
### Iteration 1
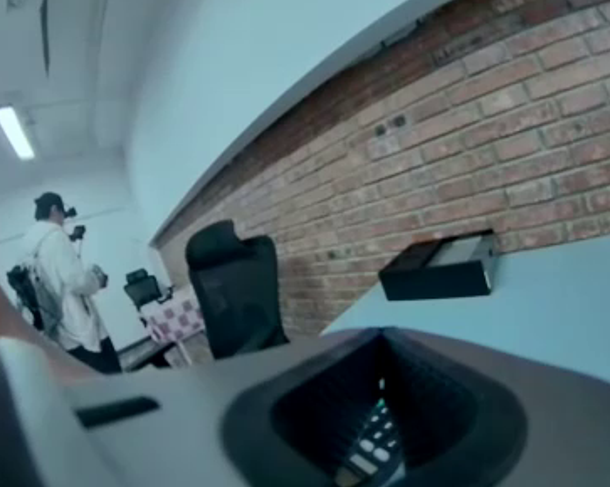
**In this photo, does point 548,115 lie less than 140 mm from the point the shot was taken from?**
No.

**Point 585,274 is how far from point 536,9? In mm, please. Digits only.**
590

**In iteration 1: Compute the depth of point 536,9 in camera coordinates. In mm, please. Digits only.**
243

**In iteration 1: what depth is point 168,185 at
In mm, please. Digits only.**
1981


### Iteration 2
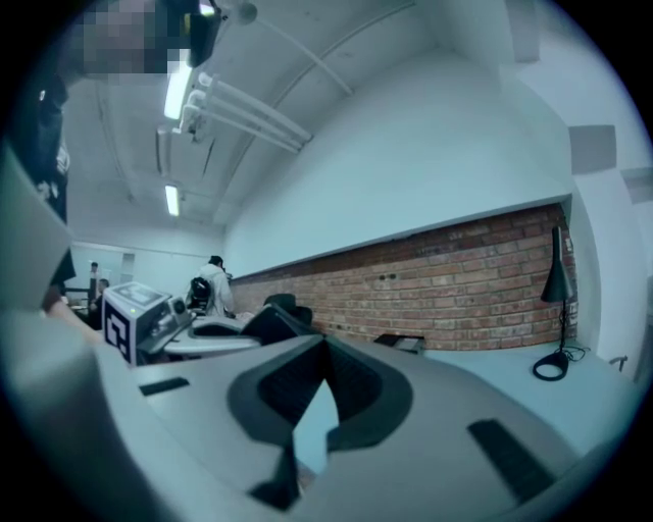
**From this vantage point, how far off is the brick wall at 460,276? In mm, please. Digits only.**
636

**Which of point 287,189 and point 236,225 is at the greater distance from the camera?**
point 236,225

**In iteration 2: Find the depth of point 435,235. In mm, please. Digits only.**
734

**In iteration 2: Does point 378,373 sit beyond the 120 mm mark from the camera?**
No.

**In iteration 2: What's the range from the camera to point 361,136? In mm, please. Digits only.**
971

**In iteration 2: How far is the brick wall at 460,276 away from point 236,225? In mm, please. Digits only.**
3651

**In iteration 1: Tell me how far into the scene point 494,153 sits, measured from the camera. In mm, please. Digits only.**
448

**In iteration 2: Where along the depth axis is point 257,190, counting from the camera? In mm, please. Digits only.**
2364

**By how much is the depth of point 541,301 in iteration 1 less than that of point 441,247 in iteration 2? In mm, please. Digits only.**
415

